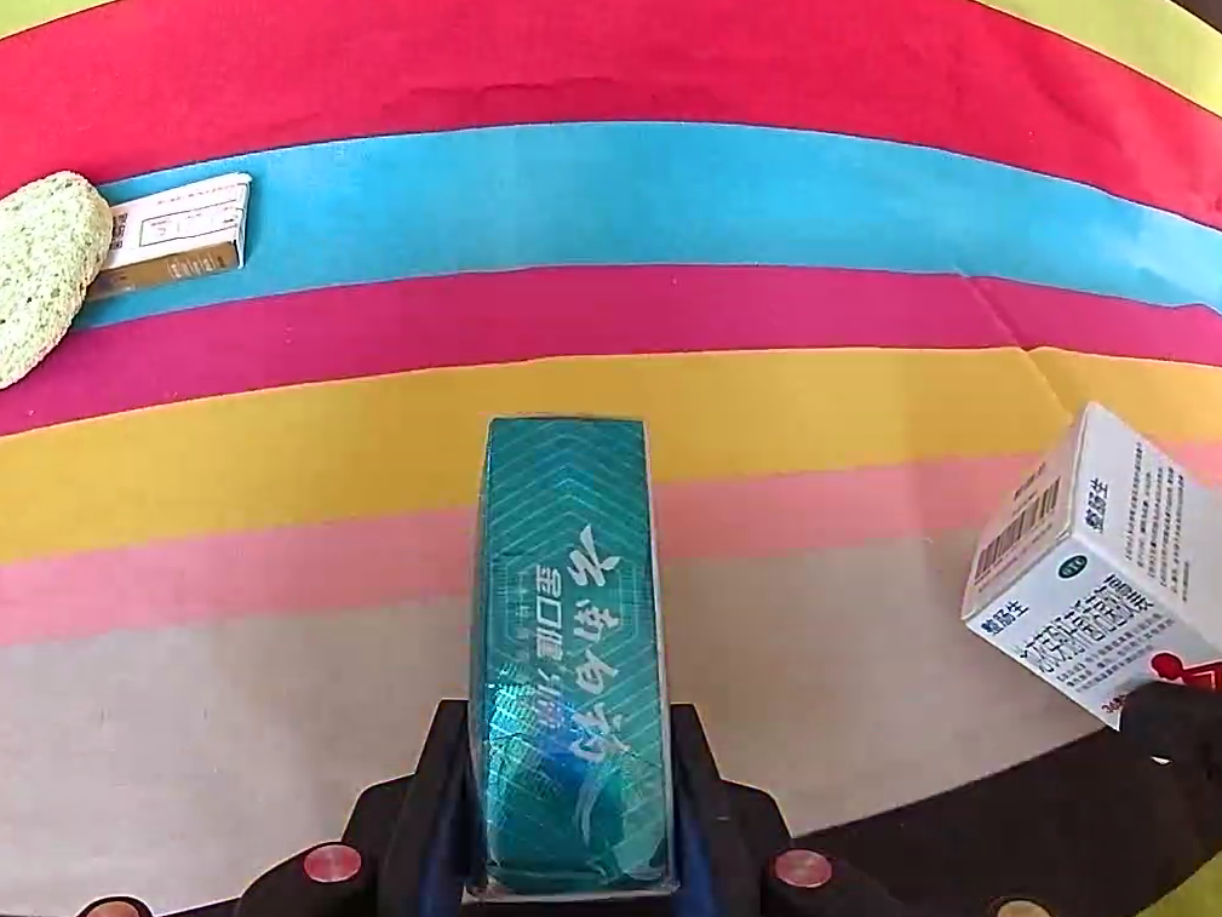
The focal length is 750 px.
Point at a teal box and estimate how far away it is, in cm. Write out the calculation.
Pixel: (572, 653)
Opposite edges: (472, 660), (661, 655)
Apparent size = √((661 - 472)² + (660 - 655)²) = 189 px
Real size ≈ 2.5 cm
Depth = focal length × real size / apparent size = 750 × 2.5 / 189 = 9.9 cm
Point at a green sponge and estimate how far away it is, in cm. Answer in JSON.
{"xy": [12, 290], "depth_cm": 17.2}
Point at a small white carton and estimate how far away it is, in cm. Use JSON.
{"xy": [182, 241], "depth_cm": 19.6}
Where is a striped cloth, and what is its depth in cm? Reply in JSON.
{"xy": [454, 35], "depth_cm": 21.4}
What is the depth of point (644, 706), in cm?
9.6
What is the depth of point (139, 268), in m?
0.193
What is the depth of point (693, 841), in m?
0.086
